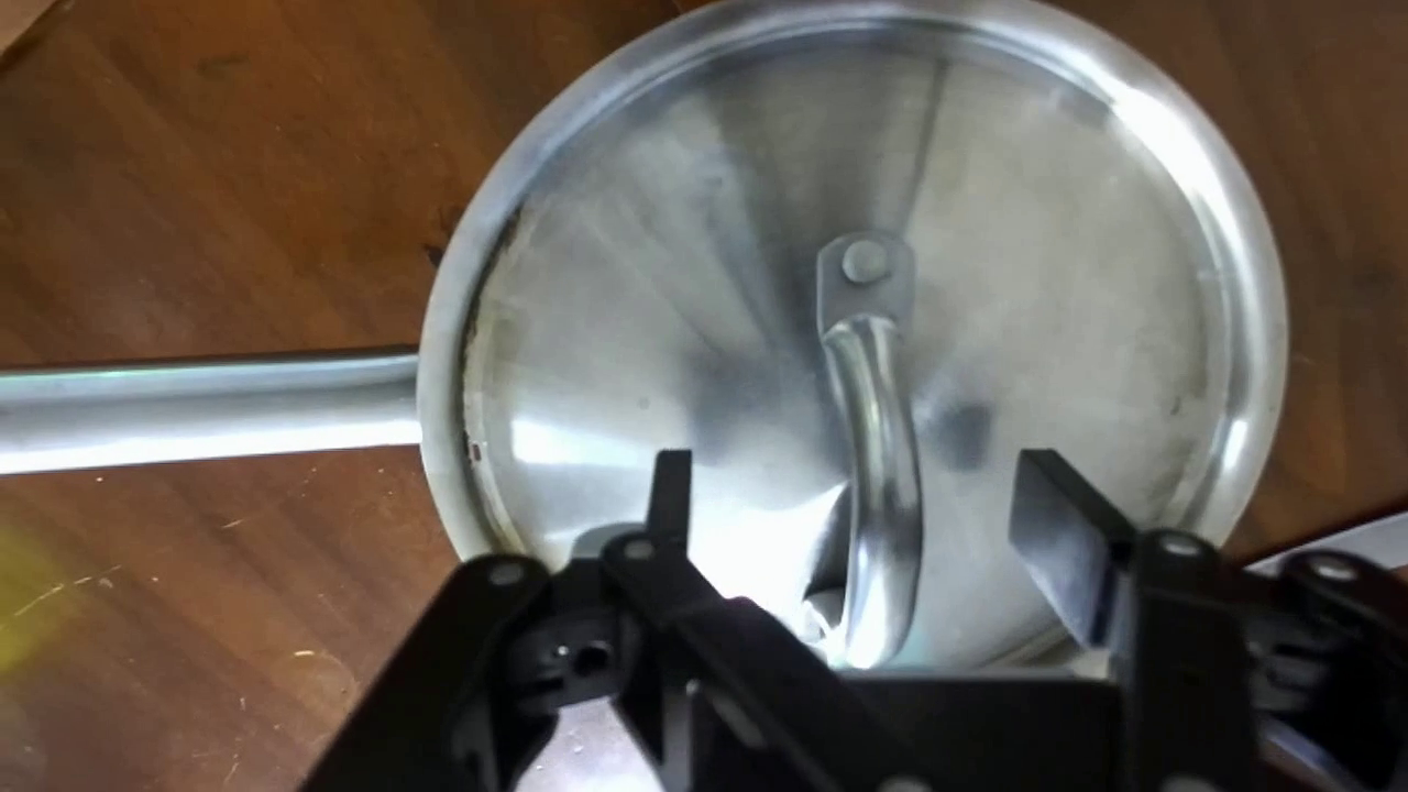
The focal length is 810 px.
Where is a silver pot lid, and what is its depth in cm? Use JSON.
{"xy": [936, 128], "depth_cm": 15.4}
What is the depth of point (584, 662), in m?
0.116
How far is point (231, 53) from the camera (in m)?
0.233
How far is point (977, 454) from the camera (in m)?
0.181
